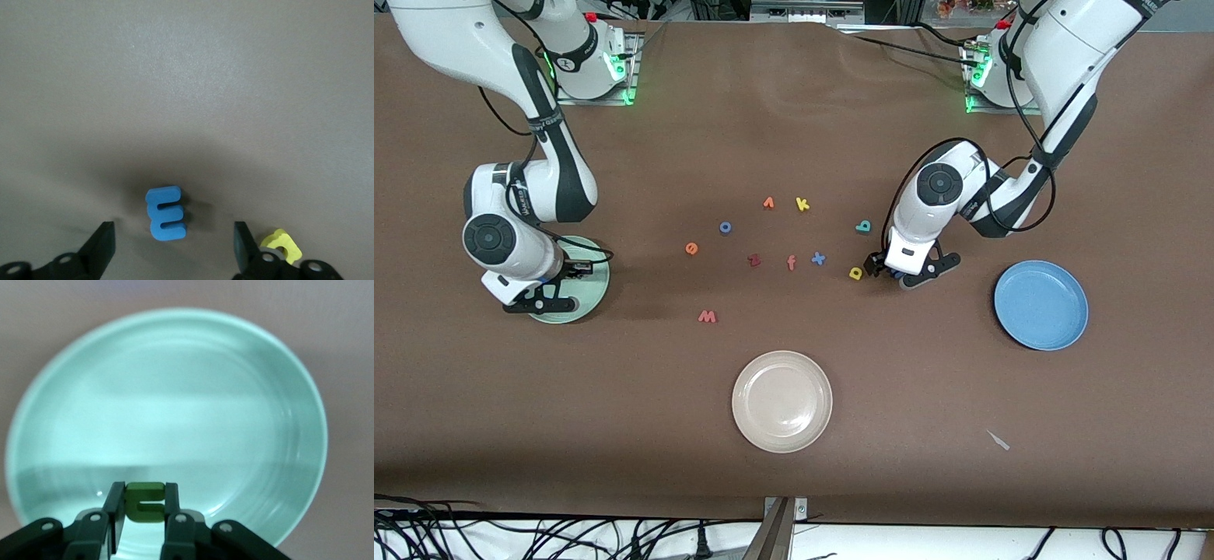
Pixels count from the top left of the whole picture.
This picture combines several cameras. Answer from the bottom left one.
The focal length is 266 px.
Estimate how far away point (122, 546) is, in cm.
20.1
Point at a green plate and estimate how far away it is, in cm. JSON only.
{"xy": [81, 409], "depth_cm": 16.3}
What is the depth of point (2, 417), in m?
0.169
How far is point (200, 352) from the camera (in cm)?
16.0
